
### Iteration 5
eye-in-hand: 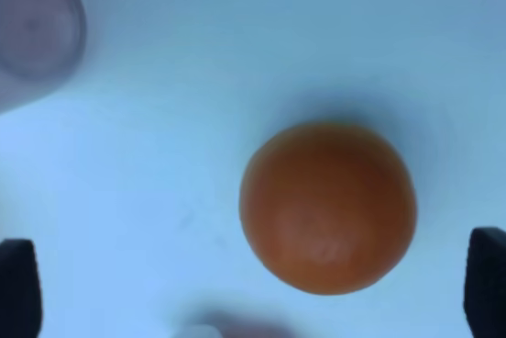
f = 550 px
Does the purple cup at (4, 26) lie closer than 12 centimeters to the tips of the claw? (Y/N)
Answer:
Y.

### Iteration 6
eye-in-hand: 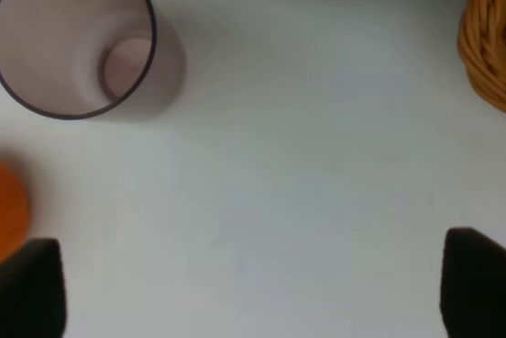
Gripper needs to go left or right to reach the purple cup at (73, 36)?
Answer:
Pretty sure it's left.

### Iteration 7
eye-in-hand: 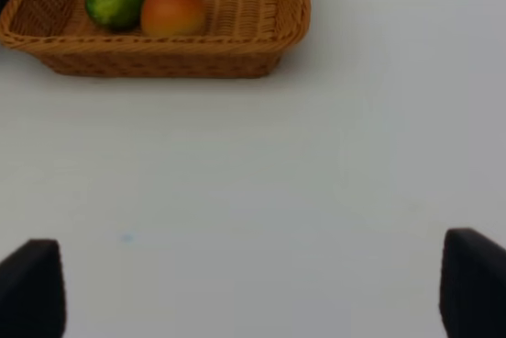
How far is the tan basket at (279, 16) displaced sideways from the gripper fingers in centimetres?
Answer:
4.4 centimeters to the right.
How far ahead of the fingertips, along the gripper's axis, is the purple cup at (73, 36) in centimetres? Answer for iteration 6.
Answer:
17.5 centimeters in the pointing direction.
